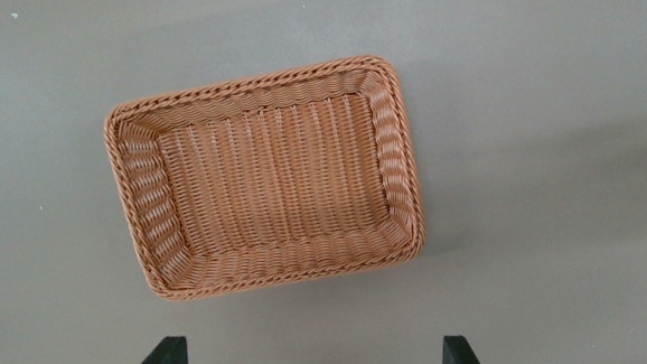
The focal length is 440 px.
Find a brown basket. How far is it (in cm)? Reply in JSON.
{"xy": [263, 177], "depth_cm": 56.3}
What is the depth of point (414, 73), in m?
0.54
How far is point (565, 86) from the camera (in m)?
0.54
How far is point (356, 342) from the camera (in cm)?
60.1
